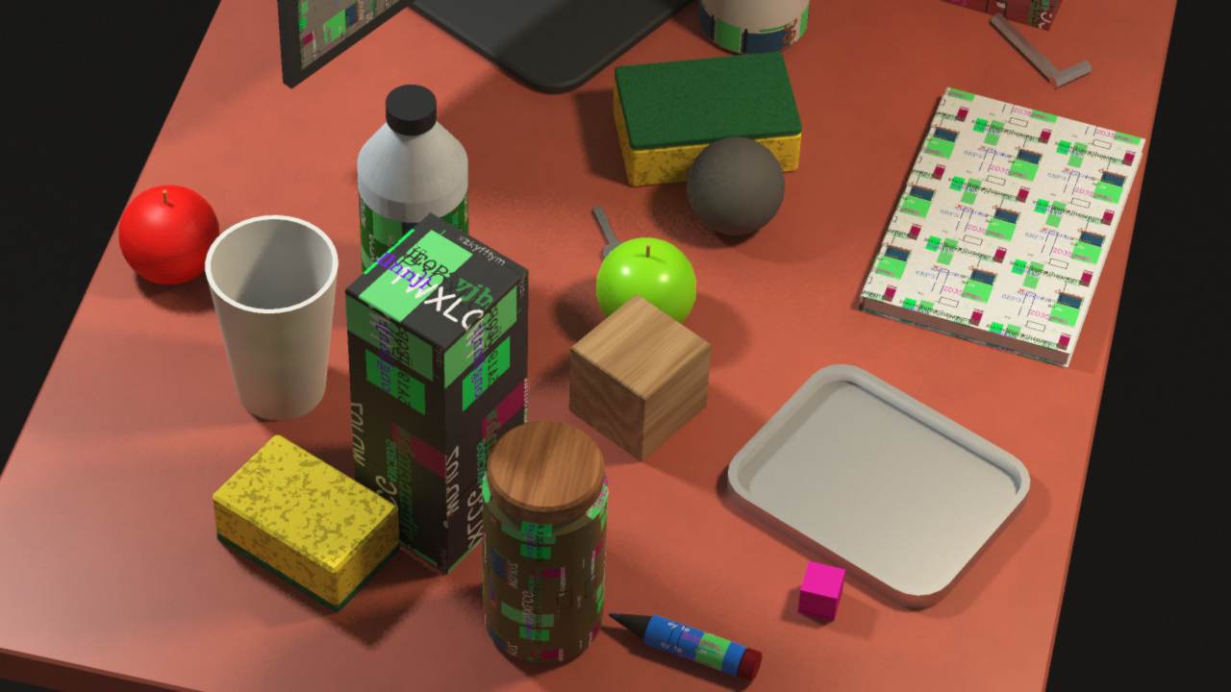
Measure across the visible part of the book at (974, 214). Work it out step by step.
True size ≈ 13.5 cm
Edge pixels: (904, 190), (1104, 260)
Size in pixels = sqrt((1104 - 904)^2 + (260 - 190)^2) = 212 px
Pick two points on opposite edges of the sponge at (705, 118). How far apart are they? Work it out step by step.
True size ≈ 11.7 cm
Edge pixels: (616, 127), (797, 109)
Size in pixels = sqrt((797 - 616)^2 + (127 - 109)^2) = 182 px
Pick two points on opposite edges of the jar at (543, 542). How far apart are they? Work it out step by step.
True size ≈ 6.7 cm
Edge pixels: (483, 542), (605, 542)
Size in pixels = 605 - 483 = 122 px
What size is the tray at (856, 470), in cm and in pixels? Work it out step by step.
True size ≈ 15.6 cm
Edge pixels: (770, 418), (987, 549)
Size in pixels = sqrt((987 - 770)^2 + (549 - 418)^2) = 253 px
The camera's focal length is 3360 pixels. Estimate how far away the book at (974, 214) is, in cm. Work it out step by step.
Depth = focal length * true size / size in pixels = 3360 * 13.5 / 212 = 214.0 cm
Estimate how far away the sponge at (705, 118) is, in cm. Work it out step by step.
Depth = focal length * true size / size in pixels = 3360 * 11.7 / 182 = 216.0 cm
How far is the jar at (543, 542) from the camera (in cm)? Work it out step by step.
Depth = focal length * true size / size in pixels = 3360 * 6.7 / 122 = 184.5 cm
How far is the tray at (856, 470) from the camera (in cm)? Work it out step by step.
Depth = focal length * true size / size in pixels = 3360 * 15.6 / 253 = 207.2 cm
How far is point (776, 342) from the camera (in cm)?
208.4
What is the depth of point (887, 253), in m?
2.12
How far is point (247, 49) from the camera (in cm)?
224.1
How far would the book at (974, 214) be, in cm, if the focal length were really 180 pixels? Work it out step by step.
Depth = focal length * true size / size in pixels = 180 * 13.5 / 212 = 11.5 cm
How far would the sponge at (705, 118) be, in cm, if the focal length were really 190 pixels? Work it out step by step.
Depth = focal length * true size / size in pixels = 190 * 11.7 / 182 = 12.2 cm
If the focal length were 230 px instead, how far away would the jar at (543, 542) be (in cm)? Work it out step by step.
Depth = focal length * true size / size in pixels = 230 * 6.7 / 122 = 12.6 cm
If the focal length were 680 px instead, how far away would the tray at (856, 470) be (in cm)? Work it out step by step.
Depth = focal length * true size / size in pixels = 680 * 15.6 / 253 = 41.9 cm
